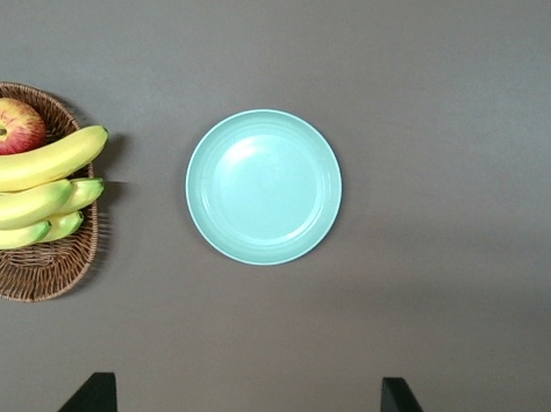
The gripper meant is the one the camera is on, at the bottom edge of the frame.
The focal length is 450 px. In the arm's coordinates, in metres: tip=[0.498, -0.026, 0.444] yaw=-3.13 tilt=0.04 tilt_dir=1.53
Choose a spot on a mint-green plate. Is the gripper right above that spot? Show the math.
Mint-green plate: pixel (264, 188)
Going straight down, the gripper lands at: (271, 236)
Error right in the image ≈ -0.007 m
Error up in the image ≈ 0.064 m
Image right, in the arm's axes = (cos(yaw), sin(yaw)) = (cos(-3.13), sin(-3.13)) = (-1.000, -0.012)
Image up, in the arm's axes = (-sin(yaw), cos(yaw)) = (0.012, -1.000)
Move = error right × image right + error up × image up = -0.007 × (-1.000, -0.012) + 0.064 × (0.012, -1.000) = (0.008, -0.064) m
Goal = tip + move = (0.498, -0.026) + (0.008, -0.064) = (0.506, -0.090) m
Distance to move = √(0.008² + (-0.064)²) = 0.064 m
Lined up (within 0.02 m)? 0.064 ≥ 0.02, so no
